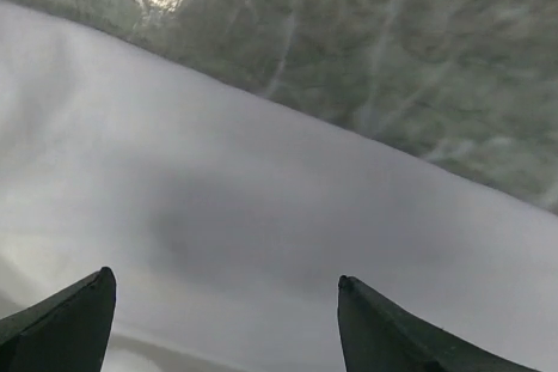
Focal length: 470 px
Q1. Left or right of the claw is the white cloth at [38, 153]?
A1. left

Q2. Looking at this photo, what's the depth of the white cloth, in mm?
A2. 168

